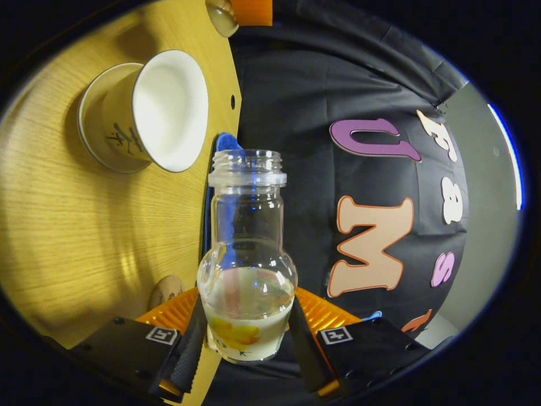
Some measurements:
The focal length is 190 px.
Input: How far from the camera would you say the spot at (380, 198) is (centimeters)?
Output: roughly 56.0 centimeters
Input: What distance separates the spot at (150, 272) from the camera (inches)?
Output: roughly 6.1 inches
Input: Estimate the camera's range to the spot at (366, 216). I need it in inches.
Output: roughly 21.5 inches
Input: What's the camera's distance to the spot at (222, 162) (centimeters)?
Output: roughly 9.0 centimeters
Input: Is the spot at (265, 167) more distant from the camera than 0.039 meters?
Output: yes
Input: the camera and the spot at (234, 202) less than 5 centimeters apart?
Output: no
